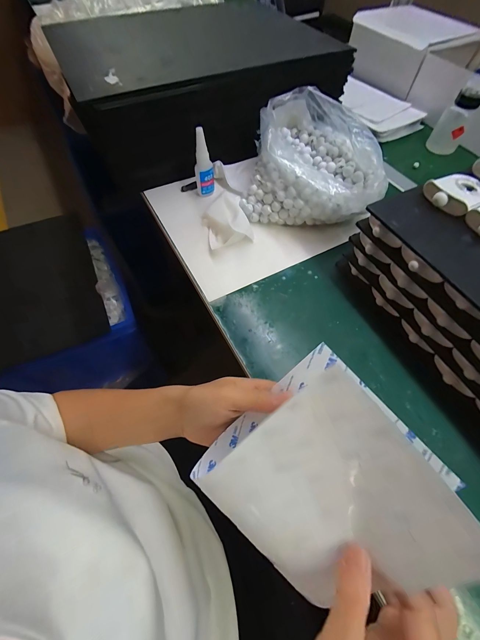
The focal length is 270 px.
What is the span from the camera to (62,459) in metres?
0.245

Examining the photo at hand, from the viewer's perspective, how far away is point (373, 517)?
0.579ft

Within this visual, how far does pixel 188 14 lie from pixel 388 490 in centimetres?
93.6

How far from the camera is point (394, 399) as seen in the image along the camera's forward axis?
320mm

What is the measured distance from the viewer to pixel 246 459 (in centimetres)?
19.7

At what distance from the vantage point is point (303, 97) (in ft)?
1.587

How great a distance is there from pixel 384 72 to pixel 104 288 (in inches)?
43.48

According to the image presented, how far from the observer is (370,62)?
2.732 ft

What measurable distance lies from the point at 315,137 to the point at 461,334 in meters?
0.438

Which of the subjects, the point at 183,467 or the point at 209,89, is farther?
the point at 209,89

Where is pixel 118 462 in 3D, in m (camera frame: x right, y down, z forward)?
(-0.160, 0.187, 0.351)

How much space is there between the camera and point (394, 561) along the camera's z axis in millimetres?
170

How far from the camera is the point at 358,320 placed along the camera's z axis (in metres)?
0.376

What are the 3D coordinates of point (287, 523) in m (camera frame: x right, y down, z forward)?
(0.035, 0.150, 0.196)

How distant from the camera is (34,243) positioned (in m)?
0.738

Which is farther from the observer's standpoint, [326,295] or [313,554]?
[326,295]

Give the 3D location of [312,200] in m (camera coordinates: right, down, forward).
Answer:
(0.115, -0.189, 0.424)

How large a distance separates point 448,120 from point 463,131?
0.132 ft

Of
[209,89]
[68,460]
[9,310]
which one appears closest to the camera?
[68,460]

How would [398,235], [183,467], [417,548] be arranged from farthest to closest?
[183,467]
[398,235]
[417,548]

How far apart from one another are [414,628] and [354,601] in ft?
0.111

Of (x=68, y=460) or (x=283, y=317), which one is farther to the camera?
(x=283, y=317)

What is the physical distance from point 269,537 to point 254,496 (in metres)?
0.037
